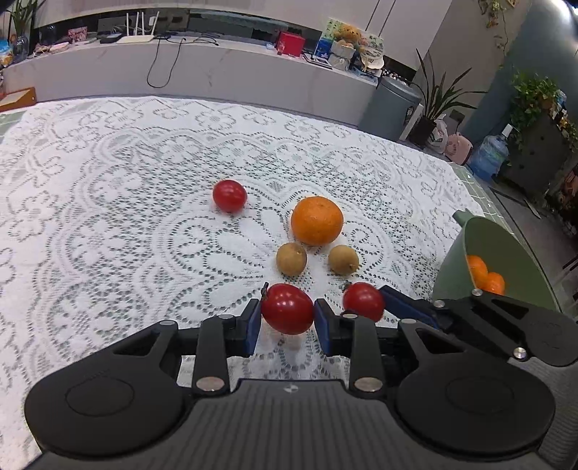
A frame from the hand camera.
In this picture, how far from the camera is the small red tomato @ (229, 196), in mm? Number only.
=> 238
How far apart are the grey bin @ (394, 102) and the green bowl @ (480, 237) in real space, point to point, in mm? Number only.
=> 1258
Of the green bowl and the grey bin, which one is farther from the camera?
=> grey bin
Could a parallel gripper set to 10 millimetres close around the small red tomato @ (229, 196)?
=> no
